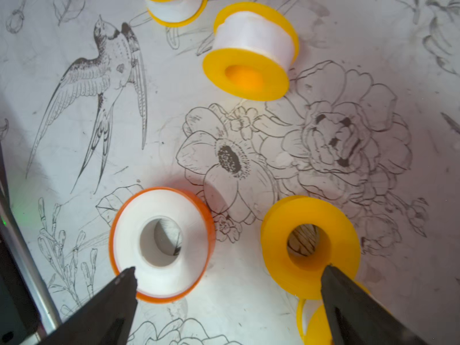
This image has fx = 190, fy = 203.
Judging by the wrist camera, the tool tip reaches alignment with the roll seen at (247,62) by moving up.
With the gripper as reference, the sealing tape seen at (168,276) sits to the left.
From the look of it, the roll seen at (247,62) is 11.9 centimetres from the camera.
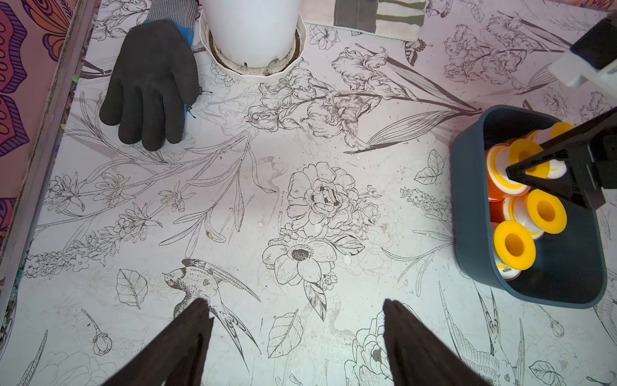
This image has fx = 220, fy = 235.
Judging by the wrist camera, the tool tip reaches alignment with the glove seen at (153,82) by moving up.
With the gripper as reference, the glove seen at (153,82) sits to the left.
From the look of it, the glove seen at (153,82) is 29.6 centimetres from the camera.
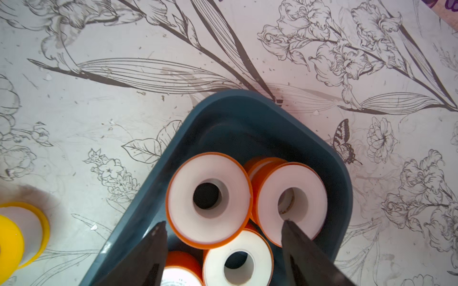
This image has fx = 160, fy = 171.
With the gripper as reference, the roll seen at (205,228) sits to the left.
From the look of it, the roll seen at (205,228) is 13.2 centimetres from the camera.
